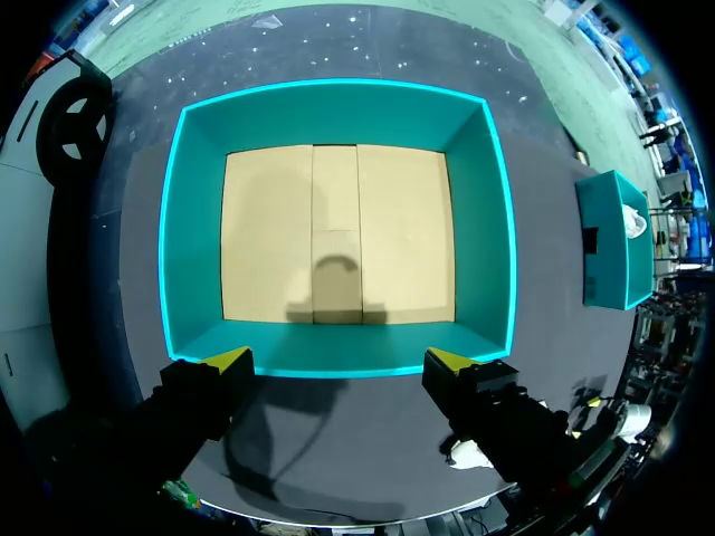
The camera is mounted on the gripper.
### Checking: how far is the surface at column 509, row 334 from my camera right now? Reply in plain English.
It's roughly 0.203 m from the lens.

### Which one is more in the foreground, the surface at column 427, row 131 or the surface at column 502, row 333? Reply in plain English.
The surface at column 502, row 333, by the look of it.

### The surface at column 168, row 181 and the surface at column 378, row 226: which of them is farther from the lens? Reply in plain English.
The surface at column 378, row 226 is further.

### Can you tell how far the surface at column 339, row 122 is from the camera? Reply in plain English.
I'd say 0.268 m.

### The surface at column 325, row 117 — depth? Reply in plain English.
I'd estimate 0.258 m.

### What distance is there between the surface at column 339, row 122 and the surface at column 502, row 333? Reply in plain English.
~0.322 m

